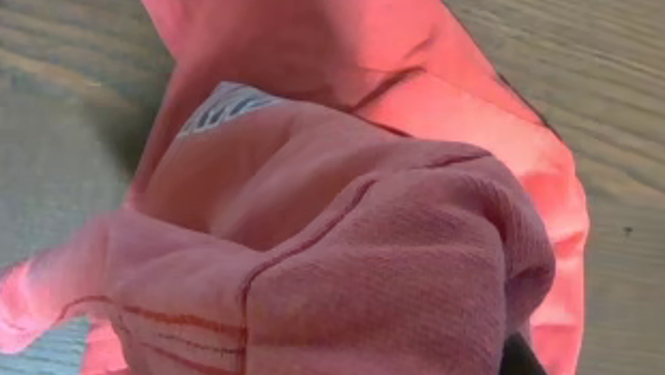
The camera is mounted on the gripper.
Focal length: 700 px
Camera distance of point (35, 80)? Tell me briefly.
Around 14 inches.
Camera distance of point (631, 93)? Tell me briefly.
Around 17 inches.
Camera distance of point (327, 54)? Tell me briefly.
Around 15 inches.
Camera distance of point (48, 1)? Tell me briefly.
Around 14 inches.
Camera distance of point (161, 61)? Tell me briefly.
Around 15 inches.
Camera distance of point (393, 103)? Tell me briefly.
Around 15 inches.
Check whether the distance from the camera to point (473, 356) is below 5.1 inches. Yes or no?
yes
